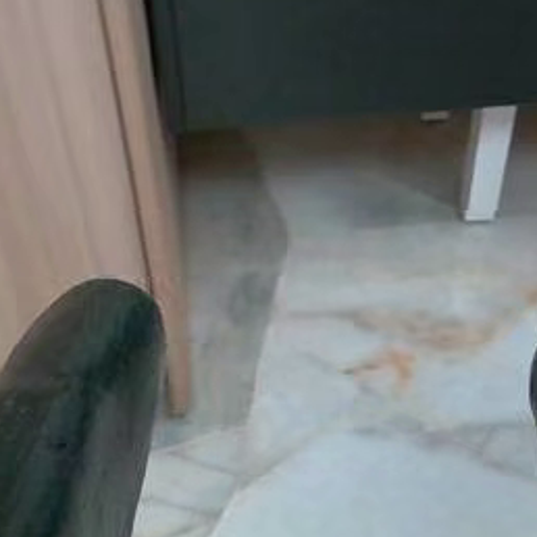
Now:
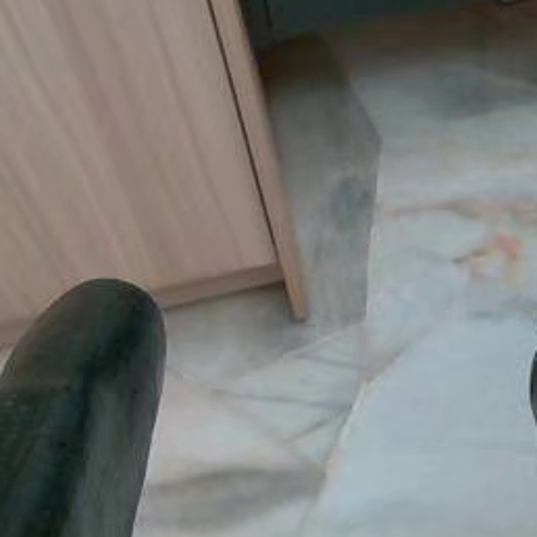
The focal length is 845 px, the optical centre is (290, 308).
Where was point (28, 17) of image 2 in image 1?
out of view
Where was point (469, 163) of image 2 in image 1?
[371, 274]
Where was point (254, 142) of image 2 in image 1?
[150, 231]
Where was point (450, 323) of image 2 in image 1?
[333, 436]
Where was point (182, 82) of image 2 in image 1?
[80, 162]
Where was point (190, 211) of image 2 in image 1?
hidden
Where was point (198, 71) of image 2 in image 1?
[98, 153]
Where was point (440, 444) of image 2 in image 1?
out of view
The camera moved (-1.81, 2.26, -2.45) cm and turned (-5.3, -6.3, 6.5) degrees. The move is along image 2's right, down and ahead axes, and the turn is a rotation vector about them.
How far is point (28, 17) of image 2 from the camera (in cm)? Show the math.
Same point in image 1: out of view, so can't triangulate
Depth: about 59.5 cm
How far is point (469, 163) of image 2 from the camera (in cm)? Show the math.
Same point in image 1: (371, 274)
Lens distortion: small
Corrected for the turn = (371, 274) rotated by (5.3, 6.3, -6.5) degrees = (458, 179)
Shift in y = 179 - 163 = 16 px
Pixels from centre = 179 - 308 = -129 px
Depth = (focal length * move down - pixels from centre * move ahead) / shift = (845 * 2.26 - (-129) * (-2.45)) / 16 = (1909.7 - 316.05) / 16 = 1593.65 / 16 = 99.6 cm
